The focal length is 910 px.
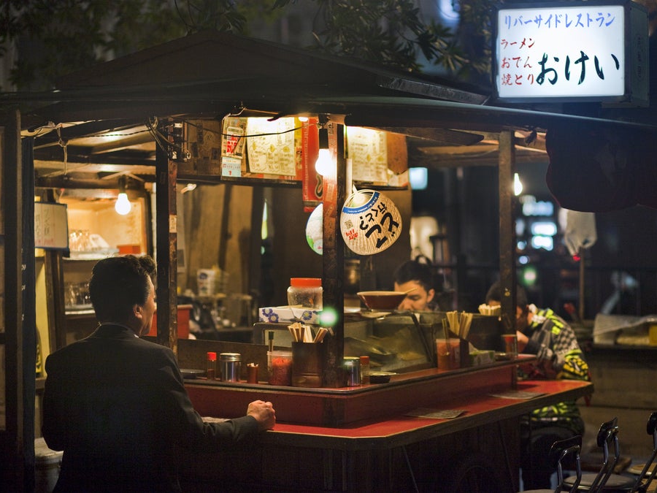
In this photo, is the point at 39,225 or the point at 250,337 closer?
the point at 39,225

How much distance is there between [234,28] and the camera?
1229cm

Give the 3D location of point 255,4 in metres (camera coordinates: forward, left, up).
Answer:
(15.90, 1.26, 4.20)

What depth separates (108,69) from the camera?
7381 millimetres

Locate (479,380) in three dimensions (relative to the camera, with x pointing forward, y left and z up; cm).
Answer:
(774, -128, -114)

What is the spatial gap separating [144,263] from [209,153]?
2.36 m

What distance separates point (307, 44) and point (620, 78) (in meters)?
21.5

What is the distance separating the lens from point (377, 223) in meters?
6.78

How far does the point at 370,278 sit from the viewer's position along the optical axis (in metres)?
10.5

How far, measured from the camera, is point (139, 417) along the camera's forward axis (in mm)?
4827

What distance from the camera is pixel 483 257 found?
89.3 feet

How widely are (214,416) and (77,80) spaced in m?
2.97

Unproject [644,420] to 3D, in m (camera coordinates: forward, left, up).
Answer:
(11.42, -3.95, -2.17)

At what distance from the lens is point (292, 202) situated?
36.9 feet

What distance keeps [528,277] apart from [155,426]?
64.9 ft

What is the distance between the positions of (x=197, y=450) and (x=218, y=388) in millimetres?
1276

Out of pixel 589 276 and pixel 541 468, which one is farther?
pixel 589 276

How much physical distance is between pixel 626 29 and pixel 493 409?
3343 mm

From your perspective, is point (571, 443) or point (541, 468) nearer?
point (571, 443)

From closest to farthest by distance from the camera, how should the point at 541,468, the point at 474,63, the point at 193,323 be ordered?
1. the point at 541,468
2. the point at 193,323
3. the point at 474,63

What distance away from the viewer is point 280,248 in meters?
12.4

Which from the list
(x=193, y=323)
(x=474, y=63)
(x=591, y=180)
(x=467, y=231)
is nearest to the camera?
(x=591, y=180)

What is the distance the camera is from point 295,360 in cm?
628
